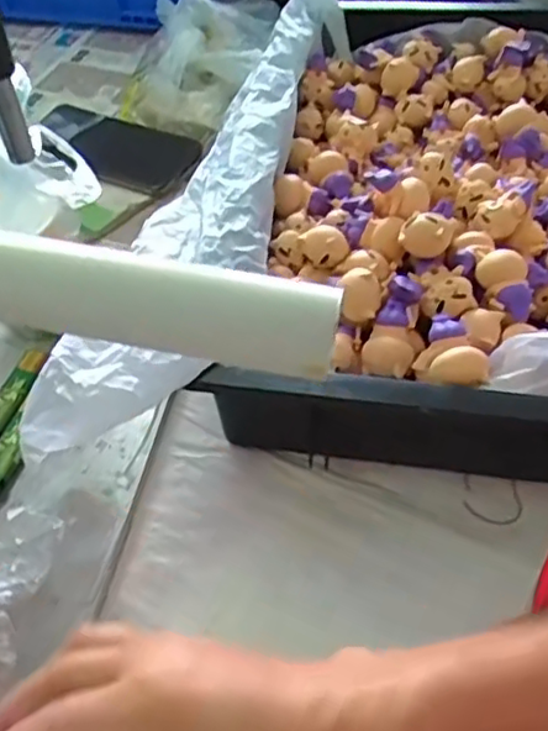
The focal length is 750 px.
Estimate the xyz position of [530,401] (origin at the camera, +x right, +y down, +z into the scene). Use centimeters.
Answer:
(13.0, 1.8, 38.3)

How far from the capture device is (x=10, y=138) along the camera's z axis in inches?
15.90

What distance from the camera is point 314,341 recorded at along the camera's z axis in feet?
0.507

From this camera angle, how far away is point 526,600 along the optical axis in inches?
16.42

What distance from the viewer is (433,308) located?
17.38 inches

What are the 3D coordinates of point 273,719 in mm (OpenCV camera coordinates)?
(0, 131, 277)

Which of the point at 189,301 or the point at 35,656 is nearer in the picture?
the point at 189,301

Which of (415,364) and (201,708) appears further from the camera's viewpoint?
(415,364)

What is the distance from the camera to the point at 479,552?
1.408ft

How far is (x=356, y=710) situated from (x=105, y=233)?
1.492ft

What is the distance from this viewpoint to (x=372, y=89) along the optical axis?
62.3cm

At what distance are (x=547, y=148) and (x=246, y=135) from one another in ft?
0.759

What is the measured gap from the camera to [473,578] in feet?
1.393

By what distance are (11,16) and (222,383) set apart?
71.2cm

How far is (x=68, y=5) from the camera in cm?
85.5

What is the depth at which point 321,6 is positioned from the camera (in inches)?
26.31

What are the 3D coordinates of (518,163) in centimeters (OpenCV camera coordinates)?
(18.0, -14.9, 55.5)

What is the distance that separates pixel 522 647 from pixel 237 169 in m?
0.336

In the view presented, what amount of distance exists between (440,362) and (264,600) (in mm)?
165

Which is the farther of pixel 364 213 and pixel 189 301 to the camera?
pixel 364 213

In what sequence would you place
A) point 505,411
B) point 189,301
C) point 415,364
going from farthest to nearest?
point 415,364 > point 505,411 > point 189,301

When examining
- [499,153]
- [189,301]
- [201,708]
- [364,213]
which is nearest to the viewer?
[189,301]

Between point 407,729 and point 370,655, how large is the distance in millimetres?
34
